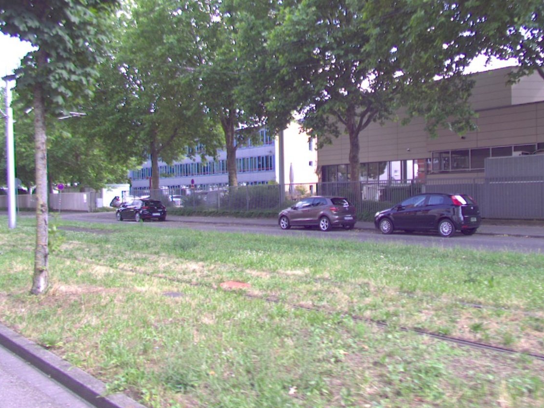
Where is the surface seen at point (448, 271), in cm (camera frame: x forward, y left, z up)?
(821, -310, -114)

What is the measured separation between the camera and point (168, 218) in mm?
36476

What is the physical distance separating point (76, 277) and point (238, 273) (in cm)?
281

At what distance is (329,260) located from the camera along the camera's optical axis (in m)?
9.86

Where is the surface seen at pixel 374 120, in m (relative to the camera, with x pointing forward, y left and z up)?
(27.59, -5.97, 4.74)

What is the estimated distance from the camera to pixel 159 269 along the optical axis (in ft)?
32.9

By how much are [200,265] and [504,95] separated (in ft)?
72.6

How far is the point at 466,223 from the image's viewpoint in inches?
596

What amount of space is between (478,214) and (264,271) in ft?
30.7

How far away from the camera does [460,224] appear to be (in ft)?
49.5

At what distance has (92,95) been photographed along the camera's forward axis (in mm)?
7329

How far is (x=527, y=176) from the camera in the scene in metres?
17.7

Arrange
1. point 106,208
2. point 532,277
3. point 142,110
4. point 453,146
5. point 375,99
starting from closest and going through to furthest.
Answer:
point 532,277 → point 375,99 → point 453,146 → point 142,110 → point 106,208

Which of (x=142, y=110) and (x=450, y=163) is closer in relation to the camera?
(x=450, y=163)

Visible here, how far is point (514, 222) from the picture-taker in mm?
18049

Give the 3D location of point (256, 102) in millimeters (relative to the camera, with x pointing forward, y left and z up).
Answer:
(23637, 679, 4783)

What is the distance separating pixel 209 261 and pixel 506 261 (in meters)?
6.18

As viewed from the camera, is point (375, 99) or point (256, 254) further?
point (375, 99)

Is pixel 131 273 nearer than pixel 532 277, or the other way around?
pixel 532 277

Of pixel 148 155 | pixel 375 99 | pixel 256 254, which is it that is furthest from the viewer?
pixel 148 155

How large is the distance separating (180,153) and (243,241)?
31791mm

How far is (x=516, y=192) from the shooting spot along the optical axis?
18.1m

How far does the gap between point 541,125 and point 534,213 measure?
472 cm
